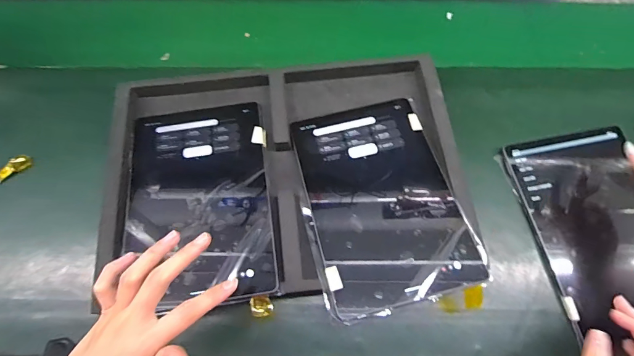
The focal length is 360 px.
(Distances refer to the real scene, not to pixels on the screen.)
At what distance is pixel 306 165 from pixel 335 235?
0.099 metres

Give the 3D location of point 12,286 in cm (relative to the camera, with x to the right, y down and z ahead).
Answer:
(-37.7, 13.4, 44.3)

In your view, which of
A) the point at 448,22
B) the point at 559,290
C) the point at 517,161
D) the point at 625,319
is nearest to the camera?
the point at 625,319

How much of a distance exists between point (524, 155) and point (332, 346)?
1.162 feet

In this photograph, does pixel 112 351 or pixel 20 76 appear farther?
pixel 20 76

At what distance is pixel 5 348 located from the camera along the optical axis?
1.379 ft

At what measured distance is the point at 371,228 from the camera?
40.9 centimetres

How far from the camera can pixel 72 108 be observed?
26.97 inches

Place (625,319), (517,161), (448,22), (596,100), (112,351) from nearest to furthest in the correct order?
1. (112,351)
2. (625,319)
3. (517,161)
4. (596,100)
5. (448,22)

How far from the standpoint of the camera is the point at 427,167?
452 millimetres

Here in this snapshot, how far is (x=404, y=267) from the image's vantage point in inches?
15.21

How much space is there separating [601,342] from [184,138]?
1.675ft

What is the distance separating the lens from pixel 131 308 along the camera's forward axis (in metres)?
0.263

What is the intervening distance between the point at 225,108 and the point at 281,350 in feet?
1.040

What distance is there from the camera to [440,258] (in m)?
0.393

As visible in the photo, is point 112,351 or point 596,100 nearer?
point 112,351

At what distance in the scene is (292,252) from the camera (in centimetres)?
40.5

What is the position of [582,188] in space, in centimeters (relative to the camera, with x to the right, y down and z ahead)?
(40.2, 1.5, 54.3)

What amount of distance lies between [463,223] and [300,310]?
21.5 cm

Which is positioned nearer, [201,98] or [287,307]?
[287,307]

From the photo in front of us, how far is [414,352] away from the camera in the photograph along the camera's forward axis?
0.403 m

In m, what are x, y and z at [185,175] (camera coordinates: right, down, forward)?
(-0.162, -0.003, 0.445)

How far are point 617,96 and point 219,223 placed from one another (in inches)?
23.55
